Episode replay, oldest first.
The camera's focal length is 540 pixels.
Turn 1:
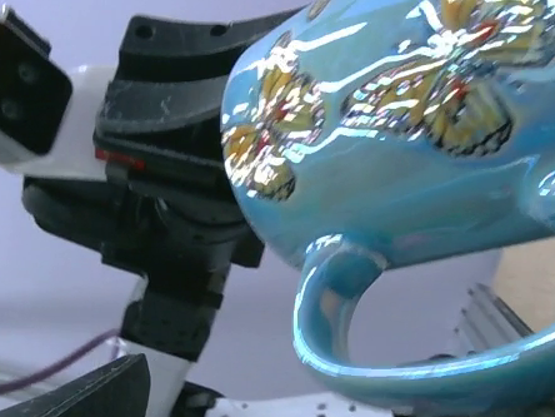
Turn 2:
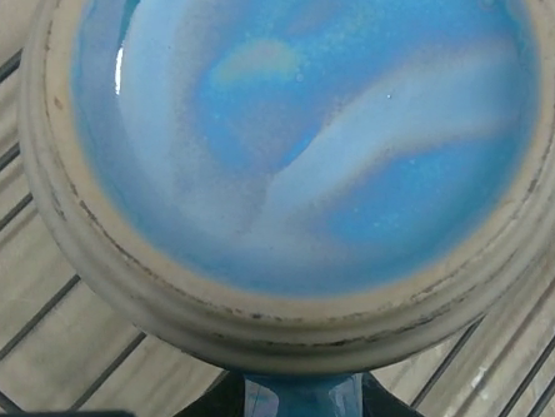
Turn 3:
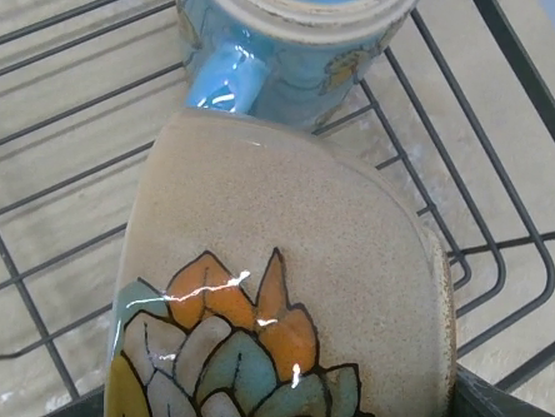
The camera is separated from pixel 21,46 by 28.9 cm.
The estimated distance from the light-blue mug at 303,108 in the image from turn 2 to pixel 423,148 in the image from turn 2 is 1.8 cm.
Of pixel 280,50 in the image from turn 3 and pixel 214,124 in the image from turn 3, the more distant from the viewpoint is pixel 280,50 in the image from turn 3.
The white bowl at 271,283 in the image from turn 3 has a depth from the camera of 9.5 cm.
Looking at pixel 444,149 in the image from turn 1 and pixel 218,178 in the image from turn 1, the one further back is pixel 218,178 in the image from turn 1.
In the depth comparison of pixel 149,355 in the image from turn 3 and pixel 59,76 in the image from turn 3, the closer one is pixel 149,355 in the image from turn 3.
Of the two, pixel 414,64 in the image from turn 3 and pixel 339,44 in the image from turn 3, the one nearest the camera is pixel 339,44 in the image from turn 3.
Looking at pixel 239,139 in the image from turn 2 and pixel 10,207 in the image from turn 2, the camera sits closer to pixel 239,139 in the image from turn 2.
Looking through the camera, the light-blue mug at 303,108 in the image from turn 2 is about 7.7 cm away.
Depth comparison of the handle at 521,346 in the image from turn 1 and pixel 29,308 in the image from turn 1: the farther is pixel 29,308 in the image from turn 1.
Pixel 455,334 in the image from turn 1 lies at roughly 74.0 cm from the camera.
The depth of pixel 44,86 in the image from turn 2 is 7.4 cm.
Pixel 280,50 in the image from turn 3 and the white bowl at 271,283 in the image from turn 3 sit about 9.7 cm from each other.
